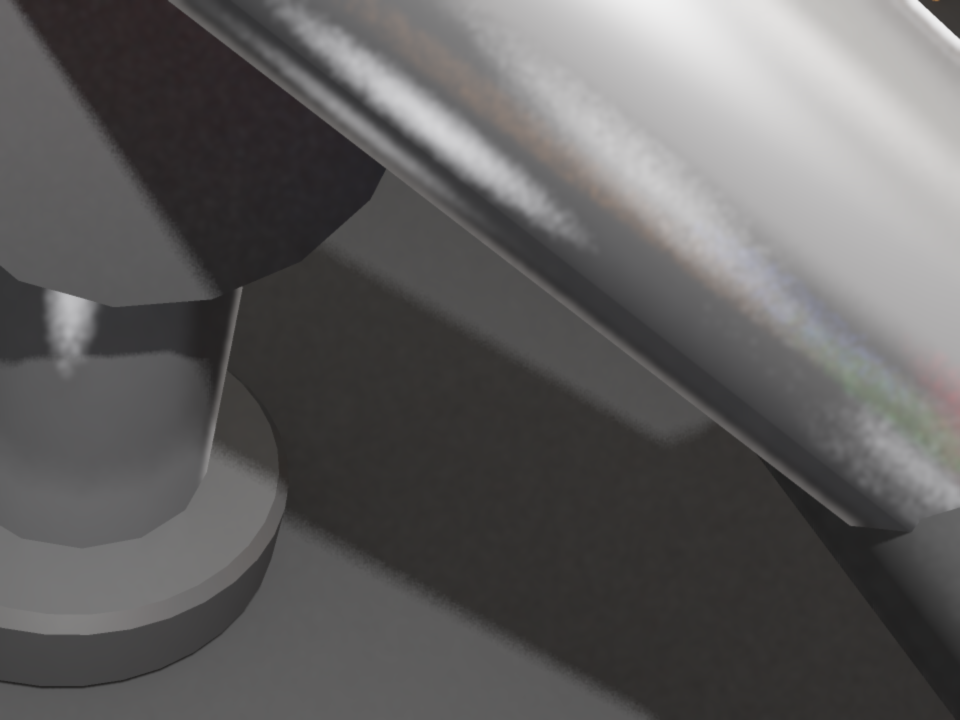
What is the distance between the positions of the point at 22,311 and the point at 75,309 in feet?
0.045

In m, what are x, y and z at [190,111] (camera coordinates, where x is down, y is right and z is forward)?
(-0.050, -0.059, 0.234)

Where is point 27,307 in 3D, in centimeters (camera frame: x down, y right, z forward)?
(-1.3, -11.1, 28.3)

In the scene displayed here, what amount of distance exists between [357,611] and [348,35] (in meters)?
0.266

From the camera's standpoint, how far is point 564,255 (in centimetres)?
18.5

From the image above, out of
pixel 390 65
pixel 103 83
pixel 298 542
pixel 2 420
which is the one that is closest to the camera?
pixel 390 65

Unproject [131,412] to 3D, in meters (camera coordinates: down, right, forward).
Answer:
(0.014, -0.094, 0.312)

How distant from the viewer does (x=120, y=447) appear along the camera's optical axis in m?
0.320

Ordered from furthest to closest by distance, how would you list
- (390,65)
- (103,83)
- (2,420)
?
(2,420) → (103,83) → (390,65)

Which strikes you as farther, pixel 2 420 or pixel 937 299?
pixel 2 420

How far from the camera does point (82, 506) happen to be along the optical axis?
33.1 centimetres

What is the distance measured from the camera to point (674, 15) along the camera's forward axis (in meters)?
0.163

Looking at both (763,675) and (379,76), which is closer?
(379,76)

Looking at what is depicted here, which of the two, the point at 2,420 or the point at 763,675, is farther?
the point at 763,675

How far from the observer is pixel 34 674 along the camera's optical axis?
338mm

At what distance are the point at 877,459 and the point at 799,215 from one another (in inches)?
1.89

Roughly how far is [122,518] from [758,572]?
0.253 metres

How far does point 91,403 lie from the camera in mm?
304

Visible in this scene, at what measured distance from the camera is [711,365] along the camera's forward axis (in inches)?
7.52

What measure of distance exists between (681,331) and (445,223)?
403 mm

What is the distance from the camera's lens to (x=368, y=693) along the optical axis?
1.231 ft

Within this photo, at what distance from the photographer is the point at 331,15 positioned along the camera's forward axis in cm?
16.7
